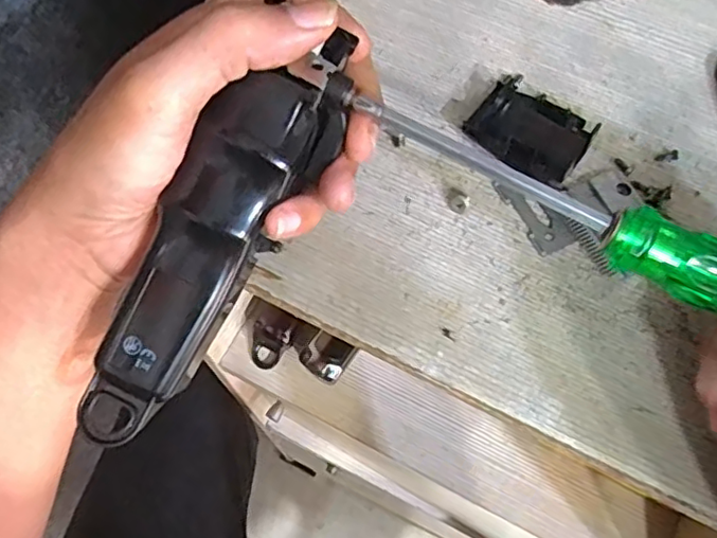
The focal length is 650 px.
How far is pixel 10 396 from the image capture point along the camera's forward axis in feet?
0.90

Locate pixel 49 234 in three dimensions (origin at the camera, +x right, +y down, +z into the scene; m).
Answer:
(-0.114, -0.013, 0.239)

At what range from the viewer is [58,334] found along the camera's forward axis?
0.27 meters

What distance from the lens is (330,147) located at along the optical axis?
0.24m

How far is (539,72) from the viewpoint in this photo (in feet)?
1.03

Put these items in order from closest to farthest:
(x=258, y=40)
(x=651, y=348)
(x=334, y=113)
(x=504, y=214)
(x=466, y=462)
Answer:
(x=258, y=40) < (x=334, y=113) < (x=651, y=348) < (x=504, y=214) < (x=466, y=462)

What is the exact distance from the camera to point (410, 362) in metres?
0.26

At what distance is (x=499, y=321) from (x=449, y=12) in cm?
16.6

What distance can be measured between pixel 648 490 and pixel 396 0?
256mm

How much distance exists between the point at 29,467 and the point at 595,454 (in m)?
0.24

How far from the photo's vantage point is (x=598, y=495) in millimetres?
498

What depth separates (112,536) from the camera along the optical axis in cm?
59.5

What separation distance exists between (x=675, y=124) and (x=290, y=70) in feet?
0.61

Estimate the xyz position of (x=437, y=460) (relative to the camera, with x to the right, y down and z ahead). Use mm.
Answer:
(63, 151, 511)

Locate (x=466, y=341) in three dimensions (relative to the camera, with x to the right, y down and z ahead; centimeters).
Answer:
(4.4, 3.0, 26.3)

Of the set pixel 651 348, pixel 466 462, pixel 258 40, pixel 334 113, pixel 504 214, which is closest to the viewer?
pixel 258 40

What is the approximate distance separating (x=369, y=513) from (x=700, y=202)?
3.037 ft

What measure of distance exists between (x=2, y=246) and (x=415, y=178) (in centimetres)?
17.1

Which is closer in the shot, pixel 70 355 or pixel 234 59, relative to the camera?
pixel 234 59

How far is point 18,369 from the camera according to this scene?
0.884ft

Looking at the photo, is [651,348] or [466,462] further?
[466,462]

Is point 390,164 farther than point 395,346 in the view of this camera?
Yes

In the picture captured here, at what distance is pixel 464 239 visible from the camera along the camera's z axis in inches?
11.07
